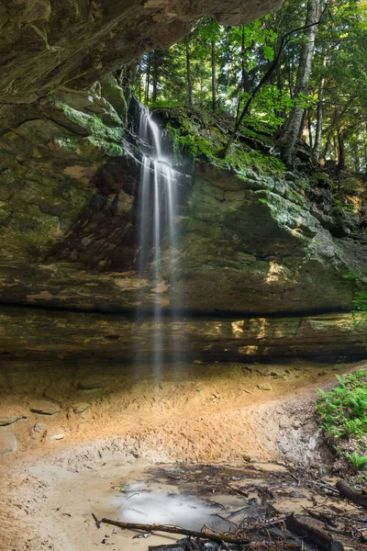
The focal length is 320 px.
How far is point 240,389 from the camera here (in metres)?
9.91

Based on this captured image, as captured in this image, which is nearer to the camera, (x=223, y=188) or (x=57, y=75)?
(x=57, y=75)

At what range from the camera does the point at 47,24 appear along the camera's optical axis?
2680mm

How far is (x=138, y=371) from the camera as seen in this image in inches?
395

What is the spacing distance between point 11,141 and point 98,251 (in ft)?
8.76

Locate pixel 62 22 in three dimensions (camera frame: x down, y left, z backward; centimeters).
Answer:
(-214, 102, -273)

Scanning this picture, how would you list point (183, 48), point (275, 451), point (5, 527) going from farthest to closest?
point (183, 48) > point (275, 451) > point (5, 527)

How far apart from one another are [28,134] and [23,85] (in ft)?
6.89

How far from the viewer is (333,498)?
516 centimetres

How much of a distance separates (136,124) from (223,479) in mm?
7862

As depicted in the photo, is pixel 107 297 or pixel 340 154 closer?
pixel 107 297

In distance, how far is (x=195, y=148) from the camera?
24.3 ft

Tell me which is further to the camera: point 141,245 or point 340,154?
point 340,154

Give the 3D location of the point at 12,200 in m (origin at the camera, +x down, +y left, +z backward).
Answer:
(-1.40, 3.19, -6.02)

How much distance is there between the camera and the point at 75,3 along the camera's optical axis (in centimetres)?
259

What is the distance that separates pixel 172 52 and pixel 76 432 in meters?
16.4

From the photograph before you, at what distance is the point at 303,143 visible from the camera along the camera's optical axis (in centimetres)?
1281

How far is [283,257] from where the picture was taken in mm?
8828

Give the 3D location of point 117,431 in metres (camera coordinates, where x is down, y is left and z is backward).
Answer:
(3.93, 1.66, -8.16)

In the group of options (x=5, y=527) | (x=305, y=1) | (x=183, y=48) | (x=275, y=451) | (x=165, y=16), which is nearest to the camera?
(x=165, y=16)

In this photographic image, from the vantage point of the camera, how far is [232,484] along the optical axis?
5641 millimetres

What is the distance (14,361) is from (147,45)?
856 cm

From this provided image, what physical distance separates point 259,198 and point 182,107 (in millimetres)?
3817
